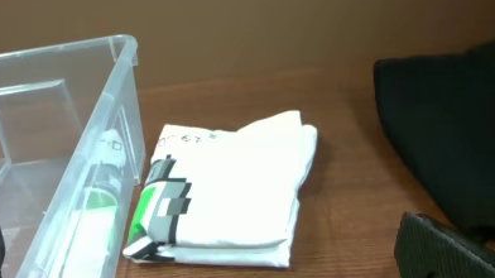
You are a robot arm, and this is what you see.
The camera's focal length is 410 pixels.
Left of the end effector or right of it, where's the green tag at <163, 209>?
left

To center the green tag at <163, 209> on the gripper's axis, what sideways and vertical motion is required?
left 1.5 in, down 6.4 in

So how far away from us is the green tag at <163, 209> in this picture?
approximately 13.1 in

